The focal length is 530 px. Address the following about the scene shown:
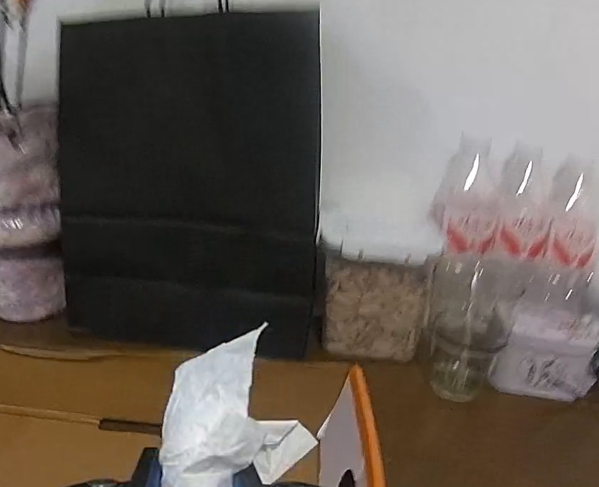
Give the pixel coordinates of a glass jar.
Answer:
(467, 336)

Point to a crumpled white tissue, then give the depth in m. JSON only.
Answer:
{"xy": [209, 435], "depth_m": 0.118}

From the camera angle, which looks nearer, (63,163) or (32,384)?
(32,384)

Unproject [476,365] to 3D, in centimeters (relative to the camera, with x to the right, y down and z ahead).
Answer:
(17.0, 10.7, 46.8)

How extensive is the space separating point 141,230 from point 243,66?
185 millimetres

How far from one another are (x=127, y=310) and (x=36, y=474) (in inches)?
8.72

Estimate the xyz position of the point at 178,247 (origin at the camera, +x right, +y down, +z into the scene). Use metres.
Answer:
(-0.115, 0.003, 0.495)

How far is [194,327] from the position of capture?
1.684ft

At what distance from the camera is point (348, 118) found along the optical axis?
21.94 inches

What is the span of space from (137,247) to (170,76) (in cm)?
16.9

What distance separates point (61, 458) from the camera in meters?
0.34

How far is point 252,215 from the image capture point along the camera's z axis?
1.570 ft

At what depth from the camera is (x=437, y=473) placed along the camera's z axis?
364 mm

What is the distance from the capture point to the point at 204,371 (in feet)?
0.43

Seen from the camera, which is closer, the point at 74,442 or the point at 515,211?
the point at 74,442

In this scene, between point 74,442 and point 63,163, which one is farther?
point 63,163

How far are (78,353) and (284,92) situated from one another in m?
0.27

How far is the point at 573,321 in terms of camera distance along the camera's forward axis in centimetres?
49.9

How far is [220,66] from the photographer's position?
445mm
